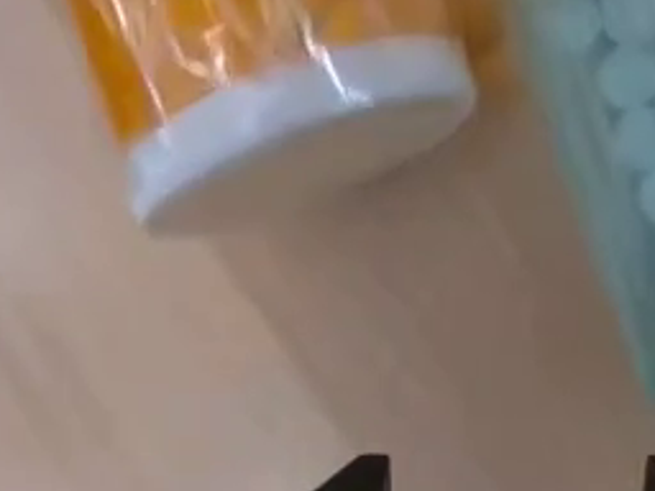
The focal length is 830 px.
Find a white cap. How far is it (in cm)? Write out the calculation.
Location: (305, 129)
Edges: (130, 192), (469, 76)
Size in the image = √((469 - 130)² + (192 - 76)²) = 358 px
Physical size ≈ 4.3 cm
Depth = focal length · physical size / size in the image = 830 · 4.3 / 358 = 10.0 cm
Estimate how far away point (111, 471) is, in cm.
17.7
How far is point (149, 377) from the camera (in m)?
0.165
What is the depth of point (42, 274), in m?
0.169
